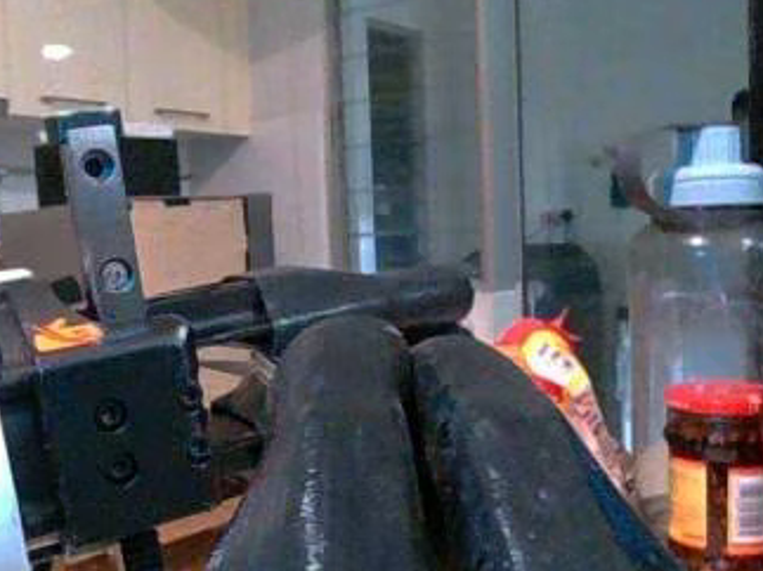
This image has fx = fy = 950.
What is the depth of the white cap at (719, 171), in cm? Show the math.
Physical size ≈ 4.7 cm
Edge pixels: (719, 126), (719, 204)
Size in pixels = 204 - 126 = 78 px
Distance = focal length * physical size / size in pixels = 950 * 4.7 / 78 = 57.2 cm
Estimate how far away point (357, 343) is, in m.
0.088
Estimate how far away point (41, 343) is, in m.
0.166
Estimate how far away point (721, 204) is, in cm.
54.4
